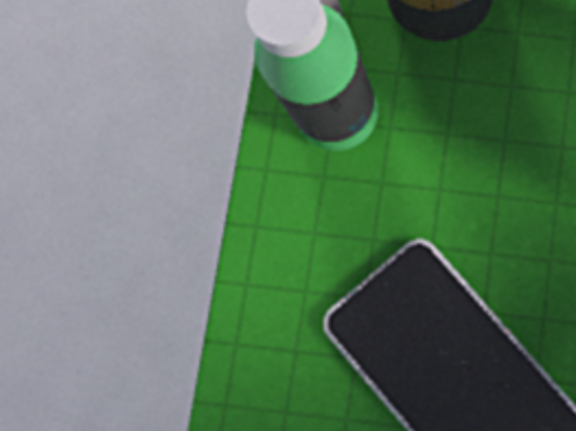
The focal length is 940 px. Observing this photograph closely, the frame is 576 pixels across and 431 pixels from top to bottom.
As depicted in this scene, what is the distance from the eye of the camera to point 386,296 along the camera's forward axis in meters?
0.479

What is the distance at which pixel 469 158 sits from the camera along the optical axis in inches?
19.43

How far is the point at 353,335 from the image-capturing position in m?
0.478

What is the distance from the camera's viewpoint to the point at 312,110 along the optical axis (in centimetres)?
44.9

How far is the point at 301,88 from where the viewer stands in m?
0.425

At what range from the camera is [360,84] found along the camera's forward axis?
1.493ft
